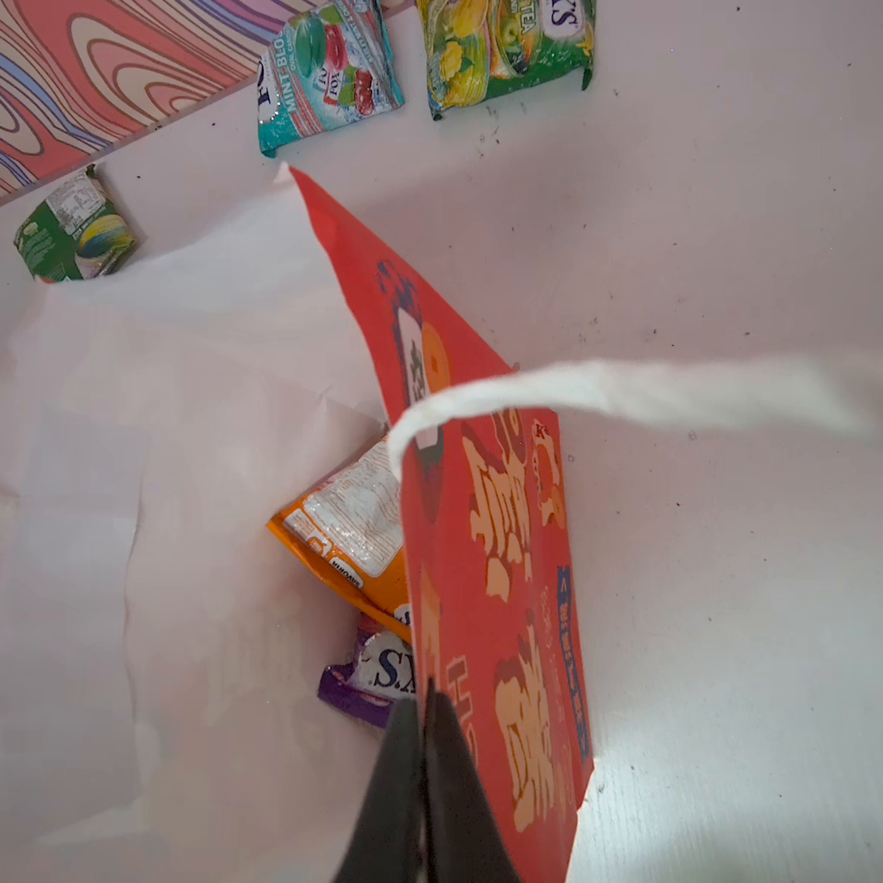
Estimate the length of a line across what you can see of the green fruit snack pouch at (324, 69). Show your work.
Actual span: about 13.5 cm
Edges: (258, 96), (389, 44)
Apparent span = sqrt((389 - 258)^2 + (96 - 44)^2) = 141 px
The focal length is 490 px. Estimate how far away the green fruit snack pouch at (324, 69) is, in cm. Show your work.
Depth = focal length * actual span / apparent span = 490 * 13.5 / 141 = 46.9 cm
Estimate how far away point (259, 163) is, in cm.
52.2
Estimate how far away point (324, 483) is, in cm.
26.5
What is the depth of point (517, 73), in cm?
40.3
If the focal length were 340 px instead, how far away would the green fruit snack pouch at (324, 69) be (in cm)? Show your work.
Depth = focal length * actual span / apparent span = 340 * 13.5 / 141 = 32.6 cm
